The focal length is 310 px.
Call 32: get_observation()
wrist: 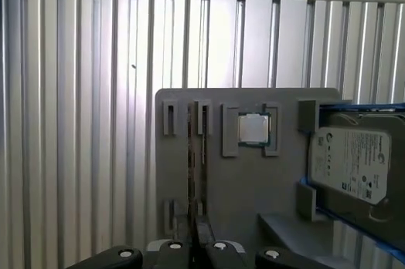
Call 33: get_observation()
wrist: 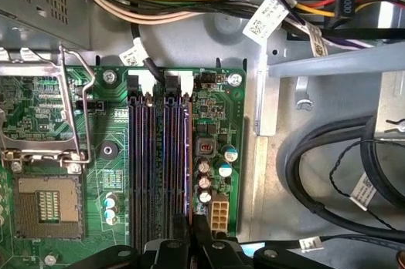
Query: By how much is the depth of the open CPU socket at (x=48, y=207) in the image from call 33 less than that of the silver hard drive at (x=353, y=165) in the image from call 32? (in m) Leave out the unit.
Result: 0.072
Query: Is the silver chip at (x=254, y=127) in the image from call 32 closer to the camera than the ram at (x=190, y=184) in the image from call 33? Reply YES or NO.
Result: NO
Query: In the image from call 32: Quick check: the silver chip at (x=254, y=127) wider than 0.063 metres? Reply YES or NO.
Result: NO
